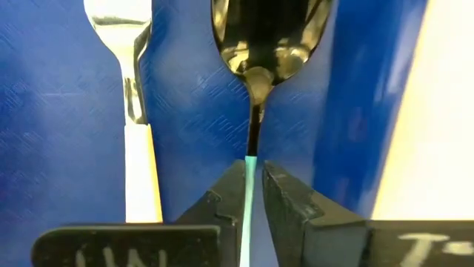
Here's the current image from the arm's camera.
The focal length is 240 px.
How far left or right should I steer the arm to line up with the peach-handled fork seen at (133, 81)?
Left: 5.2 cm

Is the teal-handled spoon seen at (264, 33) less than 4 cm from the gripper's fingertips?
No

